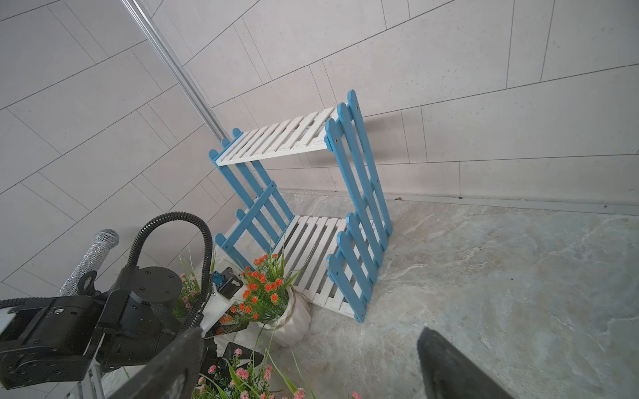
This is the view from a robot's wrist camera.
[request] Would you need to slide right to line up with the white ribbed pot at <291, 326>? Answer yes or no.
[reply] No.
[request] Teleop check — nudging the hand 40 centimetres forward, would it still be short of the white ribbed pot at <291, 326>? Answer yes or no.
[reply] No.
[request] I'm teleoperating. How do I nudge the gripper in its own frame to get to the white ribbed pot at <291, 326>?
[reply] Left: 3.5 centimetres, down: 26.3 centimetres and forward: 20.8 centimetres.
